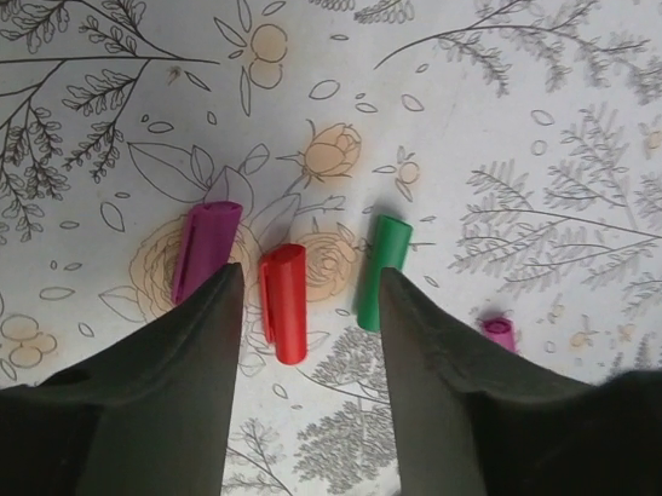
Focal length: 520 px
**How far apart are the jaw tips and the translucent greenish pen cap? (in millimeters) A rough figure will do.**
36

